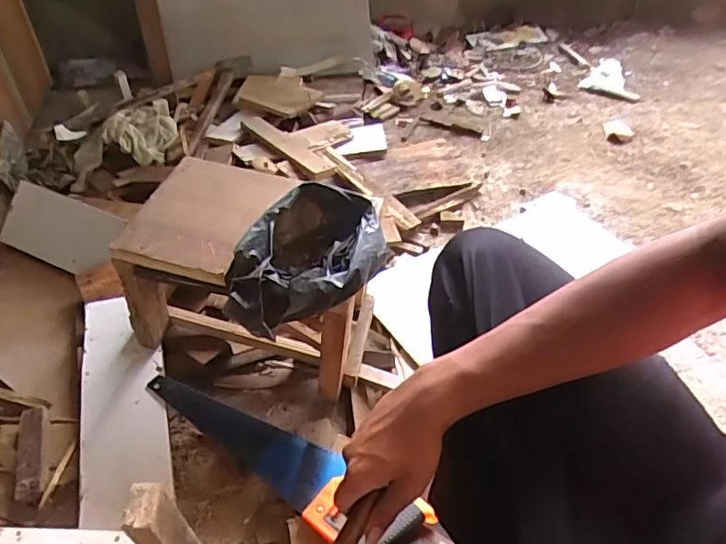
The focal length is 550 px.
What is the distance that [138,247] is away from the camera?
701mm

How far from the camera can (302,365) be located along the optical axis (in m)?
0.877

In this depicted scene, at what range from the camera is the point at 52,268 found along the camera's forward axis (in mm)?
1048

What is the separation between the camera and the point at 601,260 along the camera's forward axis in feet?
3.834

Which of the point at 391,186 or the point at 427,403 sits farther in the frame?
the point at 391,186

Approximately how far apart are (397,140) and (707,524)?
119.1 cm

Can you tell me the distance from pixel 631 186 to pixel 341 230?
0.885 meters

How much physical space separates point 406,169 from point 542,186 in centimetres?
32.7

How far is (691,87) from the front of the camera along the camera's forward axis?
5.468ft

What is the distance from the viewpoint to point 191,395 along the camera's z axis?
31.78 inches

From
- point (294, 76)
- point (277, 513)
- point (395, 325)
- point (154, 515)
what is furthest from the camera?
point (294, 76)

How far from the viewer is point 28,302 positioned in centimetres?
97.3

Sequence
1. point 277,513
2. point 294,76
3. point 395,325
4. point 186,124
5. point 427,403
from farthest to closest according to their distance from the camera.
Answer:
point 294,76
point 186,124
point 395,325
point 277,513
point 427,403

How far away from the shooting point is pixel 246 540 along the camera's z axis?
2.247 ft

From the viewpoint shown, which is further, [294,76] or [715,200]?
[294,76]

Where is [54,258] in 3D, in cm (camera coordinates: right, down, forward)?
(-59.7, -2.7, 102.2)

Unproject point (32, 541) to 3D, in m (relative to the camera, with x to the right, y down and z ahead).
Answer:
(-0.282, 0.230, 0.446)

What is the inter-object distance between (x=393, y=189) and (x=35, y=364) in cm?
78.7

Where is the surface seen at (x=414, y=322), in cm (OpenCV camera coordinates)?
(10.7, 10.7, 116.9)

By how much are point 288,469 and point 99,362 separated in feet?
1.104

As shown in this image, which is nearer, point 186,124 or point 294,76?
point 186,124

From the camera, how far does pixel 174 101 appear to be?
130.7 cm

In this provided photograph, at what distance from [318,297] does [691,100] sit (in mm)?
1484
